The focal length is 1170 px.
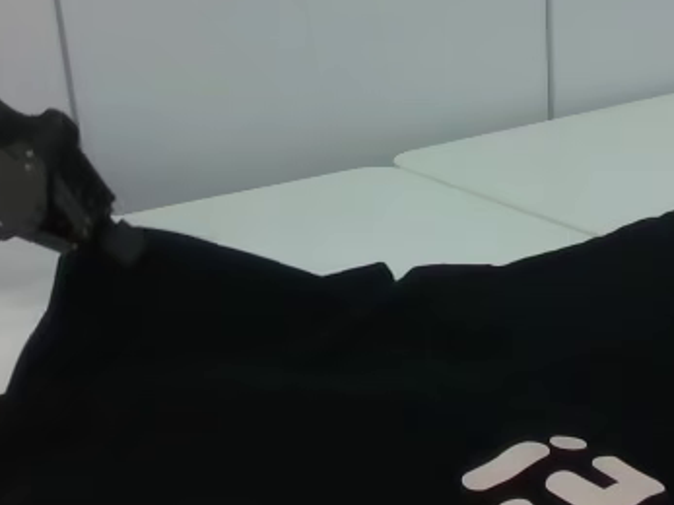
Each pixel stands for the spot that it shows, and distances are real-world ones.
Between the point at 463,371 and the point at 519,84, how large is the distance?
0.53 metres

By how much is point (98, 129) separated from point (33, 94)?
51 mm

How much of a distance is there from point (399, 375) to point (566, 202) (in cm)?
28.5

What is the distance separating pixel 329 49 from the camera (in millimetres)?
912

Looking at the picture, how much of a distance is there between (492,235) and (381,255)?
0.229 ft

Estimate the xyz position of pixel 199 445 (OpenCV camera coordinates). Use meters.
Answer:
(-0.053, 0.074, 0.465)

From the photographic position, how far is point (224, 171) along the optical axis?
906 millimetres

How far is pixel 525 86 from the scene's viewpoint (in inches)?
39.26

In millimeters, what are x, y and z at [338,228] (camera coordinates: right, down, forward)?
(1, -15, 750)

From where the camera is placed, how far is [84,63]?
0.84 metres

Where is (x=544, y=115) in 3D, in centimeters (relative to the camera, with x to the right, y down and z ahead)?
(18.1, -11.9, 101.3)

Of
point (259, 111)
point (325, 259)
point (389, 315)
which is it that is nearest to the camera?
point (389, 315)

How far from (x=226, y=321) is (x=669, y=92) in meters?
0.64

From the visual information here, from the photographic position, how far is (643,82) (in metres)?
1.05

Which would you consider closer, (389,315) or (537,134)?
(389,315)

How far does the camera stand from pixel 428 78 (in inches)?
37.58

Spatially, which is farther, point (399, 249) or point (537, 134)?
point (537, 134)

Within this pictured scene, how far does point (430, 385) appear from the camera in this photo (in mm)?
503

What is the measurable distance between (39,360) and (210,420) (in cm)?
10.8

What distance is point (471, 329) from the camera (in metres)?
0.56

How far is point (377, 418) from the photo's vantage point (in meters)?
0.48

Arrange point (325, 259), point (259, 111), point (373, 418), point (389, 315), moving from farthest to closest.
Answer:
point (259, 111) → point (325, 259) → point (389, 315) → point (373, 418)

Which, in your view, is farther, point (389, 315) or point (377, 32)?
point (377, 32)
